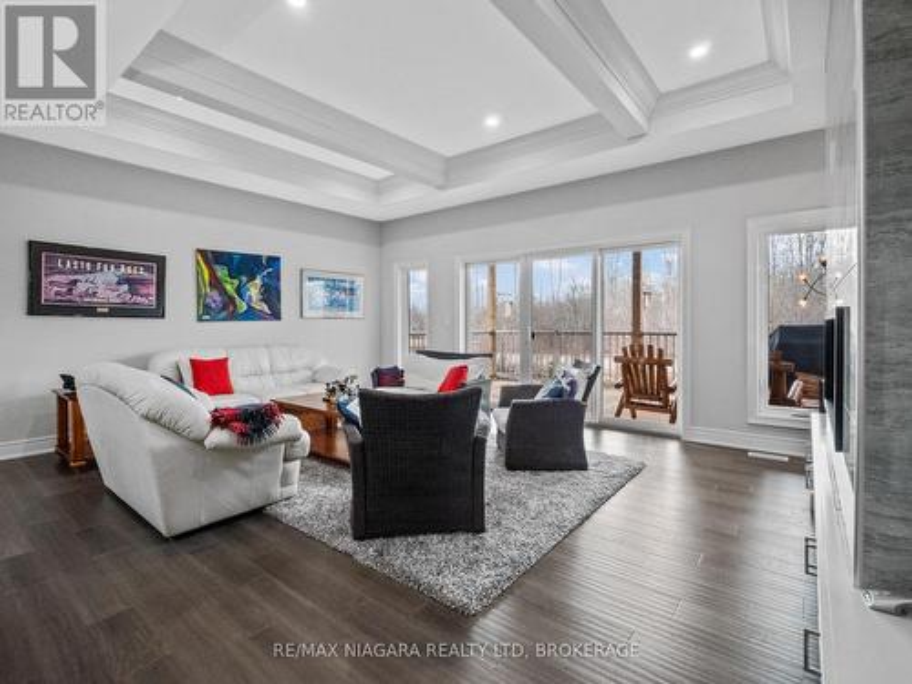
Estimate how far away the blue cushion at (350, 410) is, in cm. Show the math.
Edge pixels: (354, 396), (355, 427)
True span ≈ 21.2 cm
Span in pixels = sqrt((355 - 354)^2 + (427 - 396)^2) = 31 px
Focal length ≈ 450 px
Distance = focal length * true span / span in pixels = 450 * 21.2 / 31 = 307.7 cm
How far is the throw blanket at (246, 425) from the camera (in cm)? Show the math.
Edge pixels: (211, 427), (283, 417)
True span ≈ 39.0 cm
Span in pixels = sqrt((283 - 211)^2 + (427 - 417)^2) = 73 px
Distance = focal length * true span / span in pixels = 450 * 39.0 / 73 = 240.4 cm
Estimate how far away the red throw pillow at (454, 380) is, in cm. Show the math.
Edge pixels: (464, 363), (447, 392)
True span ≈ 34.4 cm
Span in pixels = sqrt((464 - 447)^2 + (392 - 363)^2) = 34 px
Distance = focal length * true span / span in pixels = 450 * 34.4 / 34 = 455.3 cm
